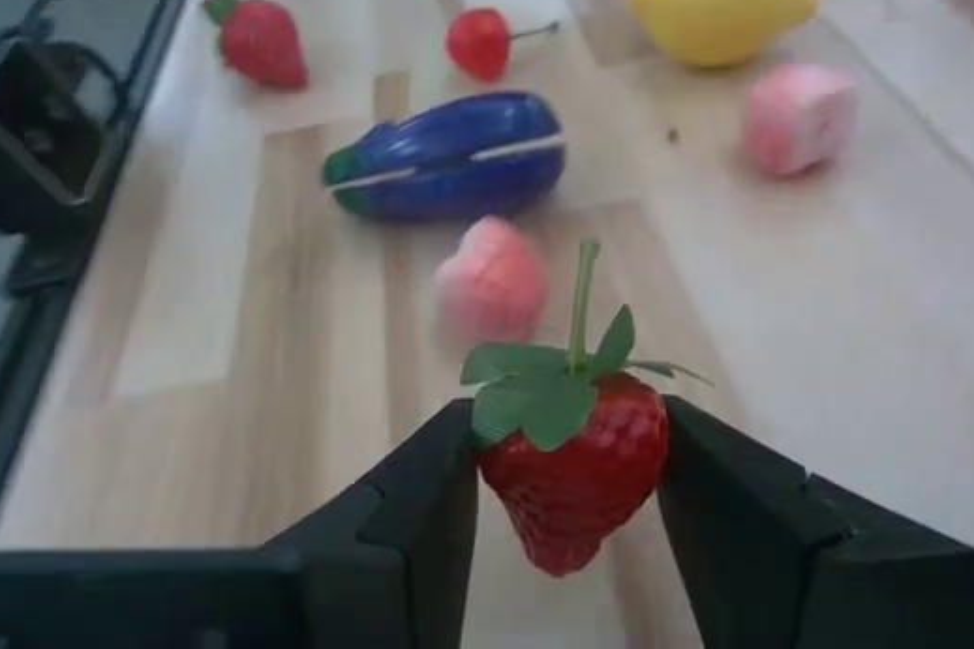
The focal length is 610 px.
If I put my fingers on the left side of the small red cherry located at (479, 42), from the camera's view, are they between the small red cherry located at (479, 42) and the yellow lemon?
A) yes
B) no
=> B)
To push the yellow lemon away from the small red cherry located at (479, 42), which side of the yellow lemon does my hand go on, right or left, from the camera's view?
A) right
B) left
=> B)
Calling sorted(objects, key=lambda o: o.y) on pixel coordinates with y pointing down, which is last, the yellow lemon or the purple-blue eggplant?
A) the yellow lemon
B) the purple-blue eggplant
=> B)
